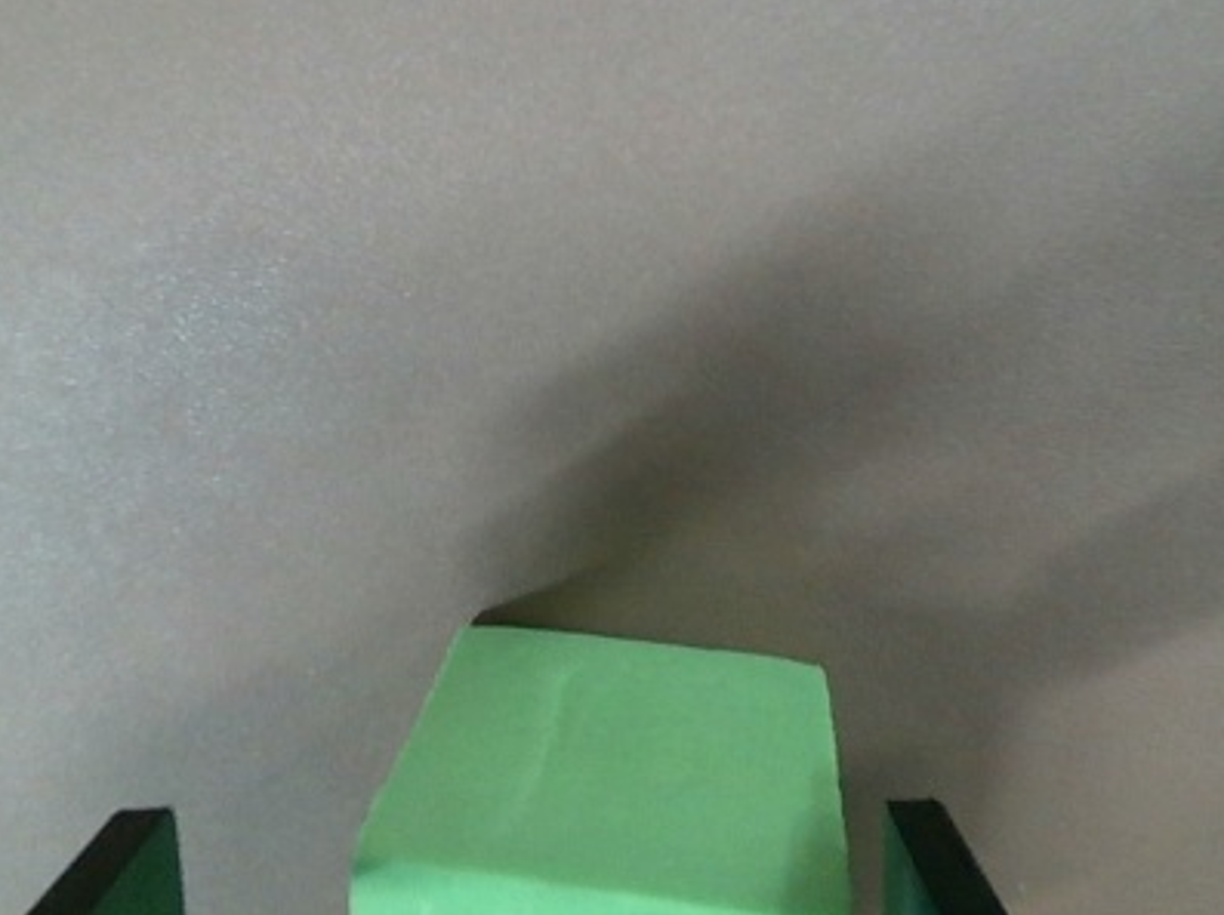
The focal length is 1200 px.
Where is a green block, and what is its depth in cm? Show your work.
Pixel: (602, 858)
Edge pixels: (356, 874), (846, 874)
Span in pixels = 846 - 356 = 490 px
Actual span ≈ 5.6 cm
Distance from the camera = focal length * actual span / span in pixels = 1200 * 5.6 / 490 = 13.7 cm
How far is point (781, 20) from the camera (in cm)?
16.4
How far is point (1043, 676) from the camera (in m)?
0.186
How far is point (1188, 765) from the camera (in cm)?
18.8
